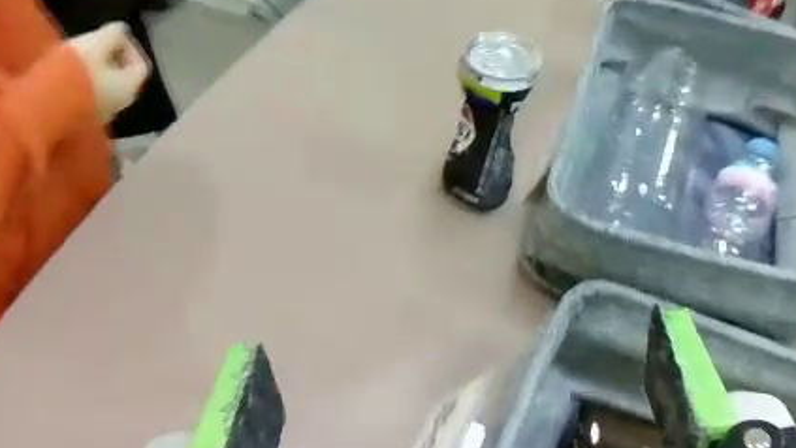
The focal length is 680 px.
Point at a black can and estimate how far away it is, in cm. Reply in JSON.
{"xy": [497, 66], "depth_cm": 44.8}
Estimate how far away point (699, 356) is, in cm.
11.6
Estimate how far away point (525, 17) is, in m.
0.73
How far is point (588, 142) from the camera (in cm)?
50.4
